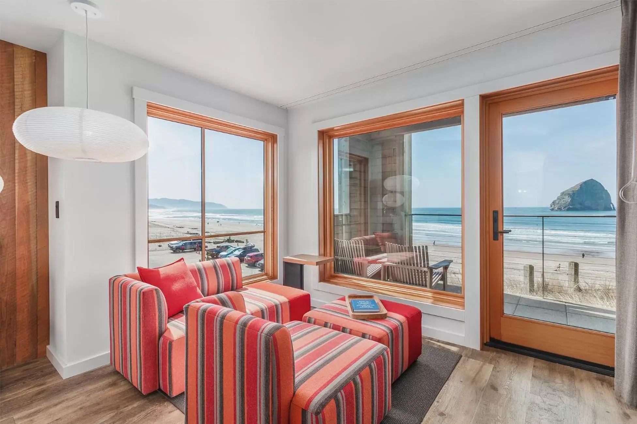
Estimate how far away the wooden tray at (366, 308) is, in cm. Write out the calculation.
Edges: (348, 310), (386, 310)
Real size ≈ 28.6 cm
Size in the image = 386 - 348 = 38 px
Focal length ≈ 310 px
Depth = focal length · real size / size in the image = 310 · 28.6 / 38 = 233.3 cm
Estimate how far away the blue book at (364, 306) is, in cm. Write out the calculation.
Edges: (350, 305), (378, 305)
Real size ≈ 22.6 cm
Size in the image = 378 - 350 = 28 px
Depth = focal length · real size / size in the image = 310 · 22.6 / 28 = 250.2 cm
